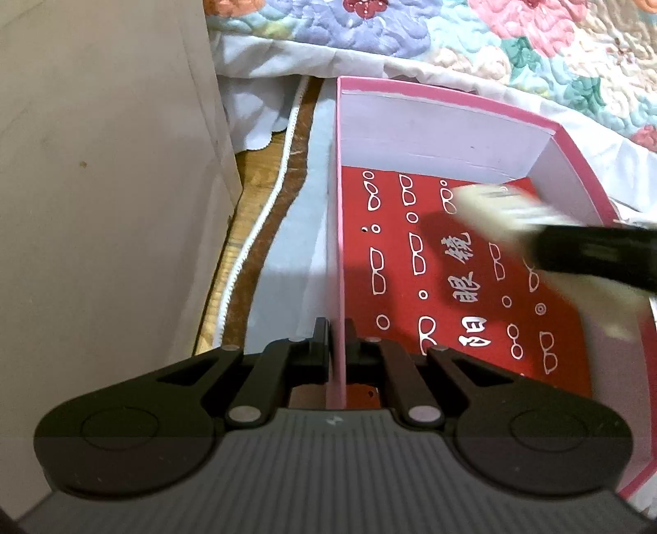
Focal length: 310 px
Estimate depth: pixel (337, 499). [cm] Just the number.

3.8

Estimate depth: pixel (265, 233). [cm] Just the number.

23.3

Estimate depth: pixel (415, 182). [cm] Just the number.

25.6

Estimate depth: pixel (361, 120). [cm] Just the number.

23.6

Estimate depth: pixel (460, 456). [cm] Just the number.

4.6

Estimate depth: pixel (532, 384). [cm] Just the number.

6.4

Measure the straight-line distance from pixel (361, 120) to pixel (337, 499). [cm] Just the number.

25.5

